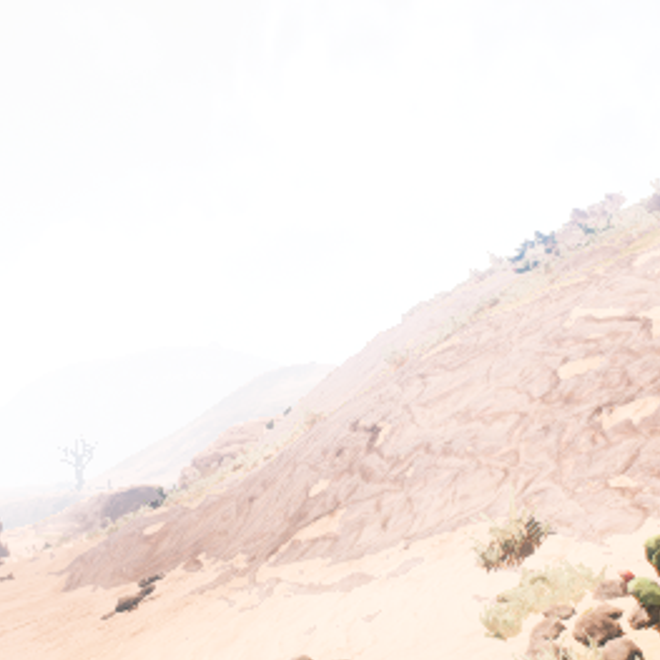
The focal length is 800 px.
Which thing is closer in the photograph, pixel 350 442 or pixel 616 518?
pixel 616 518

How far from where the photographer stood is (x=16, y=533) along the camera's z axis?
54884mm

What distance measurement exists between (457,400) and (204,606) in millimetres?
3169

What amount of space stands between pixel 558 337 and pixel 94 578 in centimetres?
955

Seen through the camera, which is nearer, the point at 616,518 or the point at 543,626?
the point at 543,626

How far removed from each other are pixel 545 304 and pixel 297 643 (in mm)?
5391

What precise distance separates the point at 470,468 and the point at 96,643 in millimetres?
3887

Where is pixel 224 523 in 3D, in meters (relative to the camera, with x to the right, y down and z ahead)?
(-1.53, 2.82, 11.37)

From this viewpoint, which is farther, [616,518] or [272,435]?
[272,435]

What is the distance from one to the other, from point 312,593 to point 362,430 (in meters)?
3.31

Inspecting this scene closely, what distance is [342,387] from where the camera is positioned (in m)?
17.0

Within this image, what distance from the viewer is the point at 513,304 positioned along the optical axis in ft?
33.1

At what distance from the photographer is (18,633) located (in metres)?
9.90

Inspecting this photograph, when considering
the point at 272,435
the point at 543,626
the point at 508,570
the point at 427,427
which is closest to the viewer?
the point at 543,626

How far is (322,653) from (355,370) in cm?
1265

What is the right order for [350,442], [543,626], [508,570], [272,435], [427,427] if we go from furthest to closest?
[272,435] > [350,442] > [427,427] > [508,570] > [543,626]

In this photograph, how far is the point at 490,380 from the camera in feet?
26.4

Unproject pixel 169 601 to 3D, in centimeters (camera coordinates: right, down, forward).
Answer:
(-165, 279, 802)

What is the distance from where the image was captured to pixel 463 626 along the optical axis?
429cm

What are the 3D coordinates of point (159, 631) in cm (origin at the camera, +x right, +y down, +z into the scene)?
(-150, 266, 687)

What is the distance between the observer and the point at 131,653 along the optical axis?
653 centimetres

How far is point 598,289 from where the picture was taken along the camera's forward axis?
8.64m

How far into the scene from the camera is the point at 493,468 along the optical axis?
21.3ft
